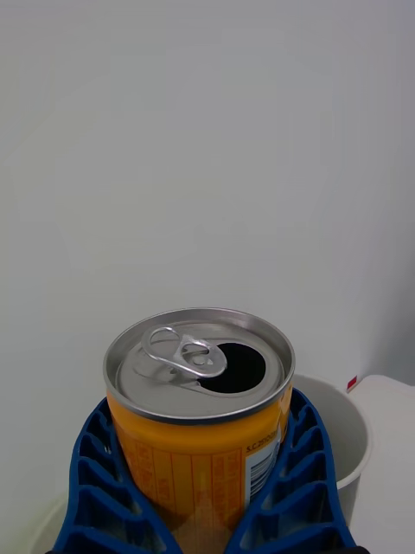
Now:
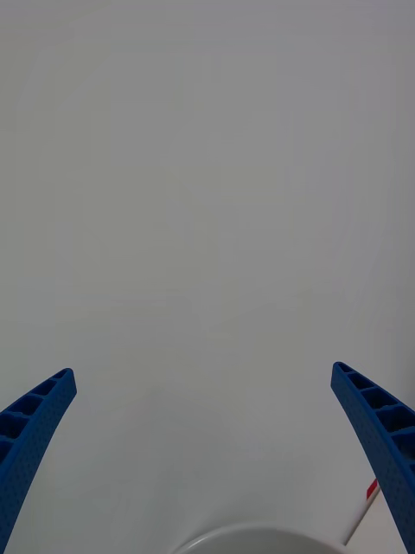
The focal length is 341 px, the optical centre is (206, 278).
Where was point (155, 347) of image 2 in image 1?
[225, 272]
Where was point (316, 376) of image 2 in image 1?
[313, 298]
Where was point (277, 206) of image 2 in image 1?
[294, 191]
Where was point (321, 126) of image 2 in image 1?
[325, 136]
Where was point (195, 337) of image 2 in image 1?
[245, 268]
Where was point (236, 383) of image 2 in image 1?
[265, 296]
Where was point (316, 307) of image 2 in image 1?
[315, 254]
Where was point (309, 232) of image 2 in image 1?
[313, 206]
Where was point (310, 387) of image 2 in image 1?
[309, 304]
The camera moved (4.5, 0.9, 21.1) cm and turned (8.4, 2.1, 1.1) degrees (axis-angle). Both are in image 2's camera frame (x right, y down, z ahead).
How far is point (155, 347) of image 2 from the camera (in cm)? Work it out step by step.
Match in image 1: (225, 272)
Lens distortion: small
Without the rotation = (225, 272) rotated by (-8.4, -2.1, -1.1) degrees = (213, 322)
Disparity in x = 213 − 155 = 58 px
Pixels from centre = 213 − 206 = 7 px
Depth = (focal length × move right − pixels from centre × move ahead) ÷ disparity = (341 × 4.5 − 7 × 21.1) ÷ 58 = (1534.5 − 147.7) ÷ 58 = 1386.8 ÷ 58 = 23.9 cm
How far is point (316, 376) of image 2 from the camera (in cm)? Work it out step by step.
Match in image 1: (313, 298)
Lens distortion: small
Without the rotation = (313, 298) rotated by (-8.4, -2.1, -1.1) degrees = (302, 346)
Disparity in y = 346 − 376 = -30 px
Pixels from centre = 346 − 278 = 68 px
Depth = (focal length × move down − pixels from centre × move ahead) ÷ disparity = (341 × 0.9 − 68 × 21.1) ÷ (-30) = (306.9 − 1434.8) ÷ (-30) = -1127.9 ÷ (-30) = 37.6 cm
